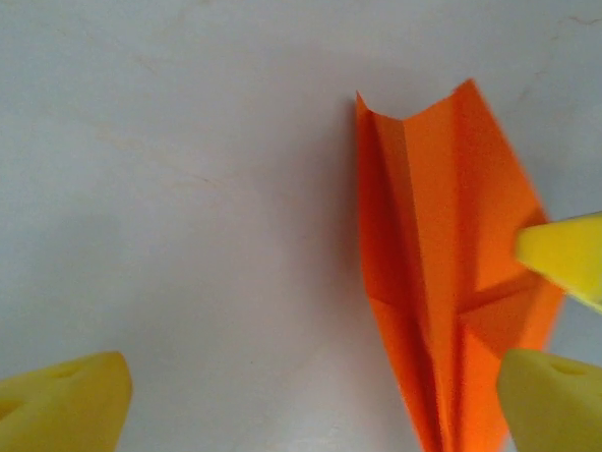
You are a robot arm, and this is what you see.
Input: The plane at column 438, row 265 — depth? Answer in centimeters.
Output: Looks like 16.3 cm.
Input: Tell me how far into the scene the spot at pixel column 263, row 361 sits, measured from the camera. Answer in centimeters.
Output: I'd say 17.1 cm.
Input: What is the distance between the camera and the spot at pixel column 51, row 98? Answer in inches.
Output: Approximately 5.3 in.
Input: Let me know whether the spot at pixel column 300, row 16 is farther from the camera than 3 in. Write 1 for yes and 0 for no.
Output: 1
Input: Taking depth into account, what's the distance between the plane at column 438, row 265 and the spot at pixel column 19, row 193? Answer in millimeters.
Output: About 154 mm.
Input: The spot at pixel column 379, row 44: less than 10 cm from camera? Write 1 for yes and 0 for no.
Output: 0
